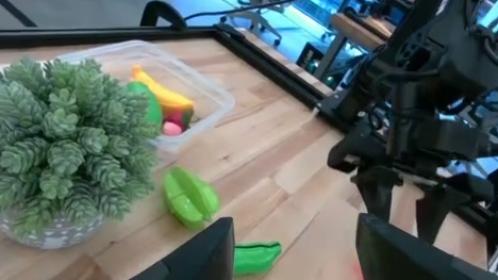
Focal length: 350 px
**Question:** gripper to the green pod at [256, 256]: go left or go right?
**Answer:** left

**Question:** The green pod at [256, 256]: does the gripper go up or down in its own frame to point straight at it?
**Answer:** down

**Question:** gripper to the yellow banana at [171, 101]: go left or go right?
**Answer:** left

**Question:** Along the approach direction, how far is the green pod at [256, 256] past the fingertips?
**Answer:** approx. 19.8 cm

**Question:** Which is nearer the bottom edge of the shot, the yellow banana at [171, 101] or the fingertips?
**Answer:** the fingertips

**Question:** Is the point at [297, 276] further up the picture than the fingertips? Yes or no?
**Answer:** no

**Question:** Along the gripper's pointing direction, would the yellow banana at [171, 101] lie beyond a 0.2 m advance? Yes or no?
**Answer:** yes

